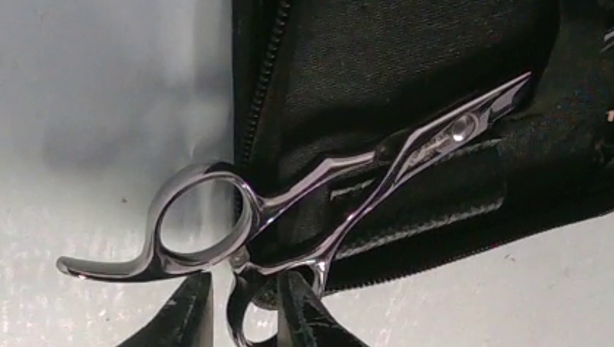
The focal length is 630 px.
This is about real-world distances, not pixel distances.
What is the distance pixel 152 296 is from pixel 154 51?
0.215 feet

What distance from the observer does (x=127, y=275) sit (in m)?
0.137

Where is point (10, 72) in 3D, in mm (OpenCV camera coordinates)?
(-54, -18, 112)

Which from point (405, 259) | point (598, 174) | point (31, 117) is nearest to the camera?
point (31, 117)

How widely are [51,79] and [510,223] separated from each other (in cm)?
13.9

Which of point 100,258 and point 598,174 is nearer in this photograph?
point 100,258

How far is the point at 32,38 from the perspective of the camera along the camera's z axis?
0.363ft

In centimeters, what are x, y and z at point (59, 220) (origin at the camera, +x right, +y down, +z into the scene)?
(-5.4, 1.0, 13.2)

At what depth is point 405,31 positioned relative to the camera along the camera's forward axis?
138 millimetres

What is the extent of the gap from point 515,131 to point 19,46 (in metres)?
0.125

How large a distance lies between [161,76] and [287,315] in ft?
0.178

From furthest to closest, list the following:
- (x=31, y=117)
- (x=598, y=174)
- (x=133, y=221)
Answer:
(x=598, y=174), (x=133, y=221), (x=31, y=117)

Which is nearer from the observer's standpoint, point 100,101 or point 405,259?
point 100,101

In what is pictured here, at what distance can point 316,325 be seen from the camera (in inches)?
4.14

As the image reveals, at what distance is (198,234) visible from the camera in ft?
0.504

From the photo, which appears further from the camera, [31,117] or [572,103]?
[572,103]

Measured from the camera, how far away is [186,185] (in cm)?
13.6

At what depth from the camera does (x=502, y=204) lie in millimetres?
188

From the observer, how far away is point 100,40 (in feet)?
0.384

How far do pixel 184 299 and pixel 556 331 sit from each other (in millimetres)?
218

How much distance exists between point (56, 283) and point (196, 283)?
37 mm

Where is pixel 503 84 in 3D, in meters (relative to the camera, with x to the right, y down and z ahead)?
(0.047, -0.021, 0.160)

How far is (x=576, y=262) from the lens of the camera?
0.855 feet
